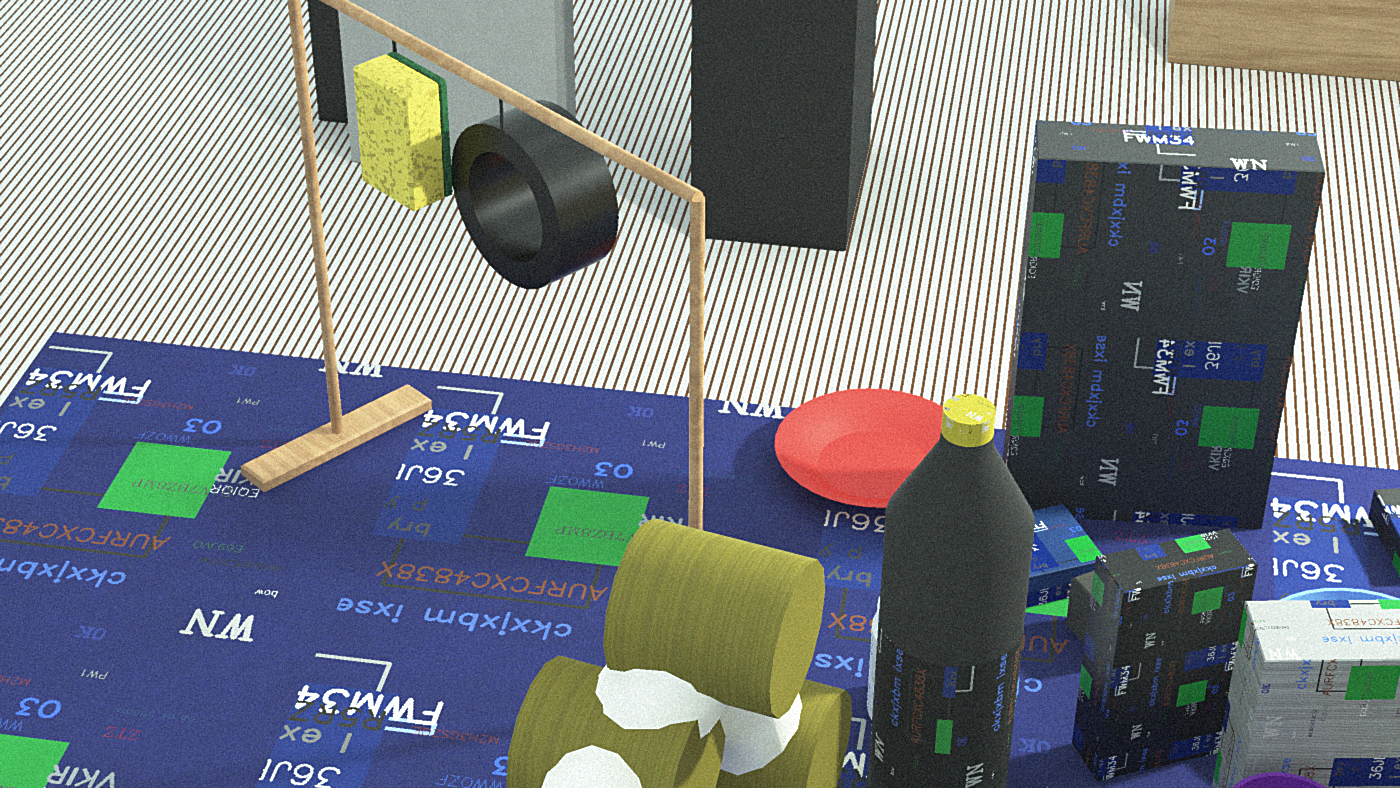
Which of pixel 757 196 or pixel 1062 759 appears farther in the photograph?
pixel 757 196

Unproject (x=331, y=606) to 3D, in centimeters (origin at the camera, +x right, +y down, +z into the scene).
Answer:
(-26.2, 15.1, 169.2)

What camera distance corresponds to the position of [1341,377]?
3096 millimetres

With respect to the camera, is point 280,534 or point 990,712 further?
point 280,534

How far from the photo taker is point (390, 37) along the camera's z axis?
5.100 feet

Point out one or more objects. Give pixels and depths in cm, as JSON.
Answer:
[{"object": "sponge", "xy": [403, 130], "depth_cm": 153.2}, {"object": "box", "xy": [1160, 652], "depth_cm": 150.1}]

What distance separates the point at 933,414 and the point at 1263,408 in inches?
10.54

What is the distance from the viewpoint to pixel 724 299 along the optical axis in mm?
3240

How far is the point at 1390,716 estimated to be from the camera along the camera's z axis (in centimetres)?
139.6

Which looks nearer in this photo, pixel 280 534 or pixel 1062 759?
pixel 1062 759

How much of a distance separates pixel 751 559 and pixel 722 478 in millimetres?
575

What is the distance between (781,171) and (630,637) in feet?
6.86

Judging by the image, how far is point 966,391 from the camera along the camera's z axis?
10.056ft

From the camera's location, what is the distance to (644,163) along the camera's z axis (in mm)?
1410

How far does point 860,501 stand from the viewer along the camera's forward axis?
5.809 ft

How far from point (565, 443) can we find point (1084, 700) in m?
0.49

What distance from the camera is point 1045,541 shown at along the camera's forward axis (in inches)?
67.30

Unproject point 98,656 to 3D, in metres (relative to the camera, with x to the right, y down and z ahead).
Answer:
(-0.416, 0.182, 1.647)
